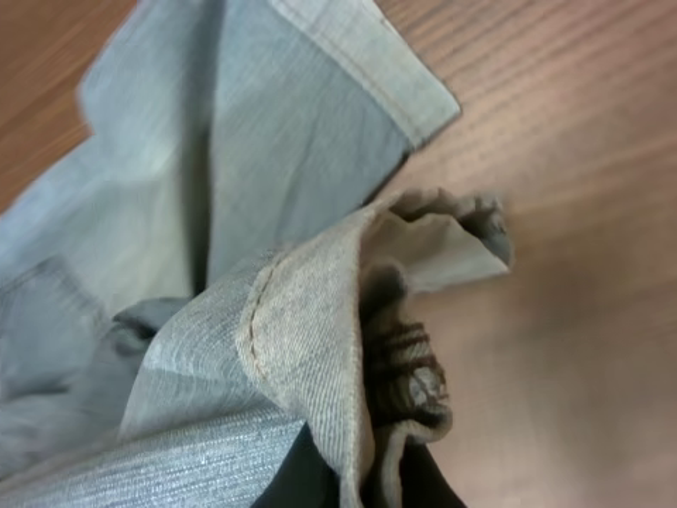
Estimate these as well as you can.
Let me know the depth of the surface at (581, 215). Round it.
0.24 m
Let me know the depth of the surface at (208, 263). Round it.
0.32 m
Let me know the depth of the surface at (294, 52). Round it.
0.28 m
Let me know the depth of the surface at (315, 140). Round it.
0.28 m
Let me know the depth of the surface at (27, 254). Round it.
0.39 m
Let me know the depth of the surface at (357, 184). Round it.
0.27 m
